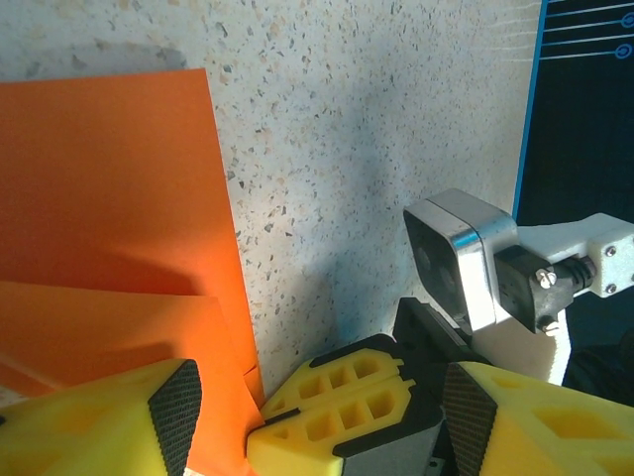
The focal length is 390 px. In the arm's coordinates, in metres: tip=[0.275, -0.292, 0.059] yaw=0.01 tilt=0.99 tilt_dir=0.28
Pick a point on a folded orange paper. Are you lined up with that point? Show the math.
Folded orange paper: pixel (109, 198)
Going straight down, the gripper lands at: (210, 332)
Offset right in the image ≈ -0.024 m
Offset up in the image ≈ 0.042 m
Image right, in the arm's axes = (cos(yaw), sin(yaw)) = (cos(0.01), sin(0.01)) = (1.000, 0.010)
Image up, in the arm's axes = (-sin(yaw), cos(yaw)) = (-0.010, 1.000)
Move = offset right × image right + offset up × image up = -0.024 × (1.000, 0.010) + 0.042 × (-0.010, 1.000) = (-0.024, 0.042) m
New position = tip + move = (0.275, -0.292) + (-0.024, 0.042) = (0.251, -0.250) m
Distance to move = √((-0.024)² + 0.042²) = 0.048 m
Lined up (within 0.02 m)? 0.048 ≥ 0.02, so no
